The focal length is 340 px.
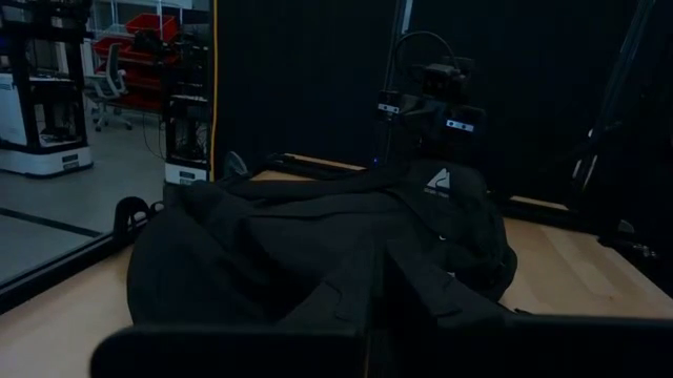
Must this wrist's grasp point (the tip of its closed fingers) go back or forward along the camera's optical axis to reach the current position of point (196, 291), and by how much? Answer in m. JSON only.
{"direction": "forward", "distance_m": 0.166}

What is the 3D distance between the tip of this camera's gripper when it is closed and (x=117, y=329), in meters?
0.313

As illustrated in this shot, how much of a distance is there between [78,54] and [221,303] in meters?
3.750

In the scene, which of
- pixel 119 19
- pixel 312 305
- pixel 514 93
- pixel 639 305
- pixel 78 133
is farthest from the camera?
pixel 119 19

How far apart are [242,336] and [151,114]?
18.568 ft

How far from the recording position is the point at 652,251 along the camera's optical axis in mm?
666

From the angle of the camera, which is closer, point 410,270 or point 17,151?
point 410,270

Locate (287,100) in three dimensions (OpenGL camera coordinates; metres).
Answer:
(-0.227, 0.407, -1.502)

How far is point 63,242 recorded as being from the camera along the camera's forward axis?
2083 millimetres

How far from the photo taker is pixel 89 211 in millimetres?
2515

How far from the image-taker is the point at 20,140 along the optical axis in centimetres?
287.3

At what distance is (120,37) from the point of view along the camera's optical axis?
4.312 meters

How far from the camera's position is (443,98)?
558 millimetres

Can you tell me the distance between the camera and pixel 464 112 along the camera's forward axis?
53.0 cm

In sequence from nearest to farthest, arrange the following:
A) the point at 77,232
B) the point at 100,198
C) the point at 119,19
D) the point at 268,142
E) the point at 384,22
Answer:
1. the point at 384,22
2. the point at 268,142
3. the point at 77,232
4. the point at 100,198
5. the point at 119,19

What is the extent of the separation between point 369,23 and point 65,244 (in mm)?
2183

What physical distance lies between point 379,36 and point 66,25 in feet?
9.348

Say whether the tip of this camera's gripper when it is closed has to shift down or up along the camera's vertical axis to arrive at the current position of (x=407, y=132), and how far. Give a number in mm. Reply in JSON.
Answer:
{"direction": "up", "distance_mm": 114}

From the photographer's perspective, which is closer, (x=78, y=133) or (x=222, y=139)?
(x=222, y=139)

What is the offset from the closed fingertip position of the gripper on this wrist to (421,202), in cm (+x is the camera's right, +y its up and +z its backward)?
(6.9, 1.0, -22.0)

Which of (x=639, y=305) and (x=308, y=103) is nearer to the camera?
(x=639, y=305)

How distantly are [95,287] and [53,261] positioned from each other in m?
0.061

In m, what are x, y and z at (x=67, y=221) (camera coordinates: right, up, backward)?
(-1.881, -0.199, -2.337)

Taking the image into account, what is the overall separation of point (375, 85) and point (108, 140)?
13.774 feet

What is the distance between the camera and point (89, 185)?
2.952 meters

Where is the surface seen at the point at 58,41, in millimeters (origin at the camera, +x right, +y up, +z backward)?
(-2256, 1215, -2709)

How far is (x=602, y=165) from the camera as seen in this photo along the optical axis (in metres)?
0.741
